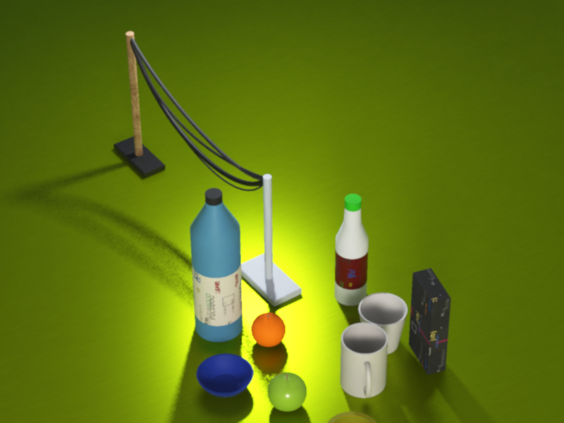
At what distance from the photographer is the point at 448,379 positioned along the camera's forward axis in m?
2.957

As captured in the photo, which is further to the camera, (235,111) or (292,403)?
(235,111)

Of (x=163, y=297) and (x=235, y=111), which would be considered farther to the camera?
(x=235, y=111)

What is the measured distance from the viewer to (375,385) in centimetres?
291.1

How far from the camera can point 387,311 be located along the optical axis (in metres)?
3.027

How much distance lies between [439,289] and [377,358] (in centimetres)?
16.0

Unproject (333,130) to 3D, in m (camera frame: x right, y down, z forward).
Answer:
(0.110, -0.173, 3.536)

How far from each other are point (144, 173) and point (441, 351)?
79.6 cm

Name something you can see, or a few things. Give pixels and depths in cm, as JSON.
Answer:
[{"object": "box", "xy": [429, 321], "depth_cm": 289.0}, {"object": "bottle", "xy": [351, 255], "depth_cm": 303.1}]

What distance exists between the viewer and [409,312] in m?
3.093

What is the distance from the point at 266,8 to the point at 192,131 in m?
0.508

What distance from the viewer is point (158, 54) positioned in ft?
12.342

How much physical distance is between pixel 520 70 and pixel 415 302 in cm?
94.7

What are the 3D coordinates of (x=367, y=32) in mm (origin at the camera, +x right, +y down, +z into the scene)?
(196, -410, 3826)

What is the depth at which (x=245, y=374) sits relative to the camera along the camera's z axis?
2949 mm

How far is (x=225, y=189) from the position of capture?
3380 mm

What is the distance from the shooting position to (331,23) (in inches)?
151.83

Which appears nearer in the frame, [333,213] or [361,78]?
[333,213]
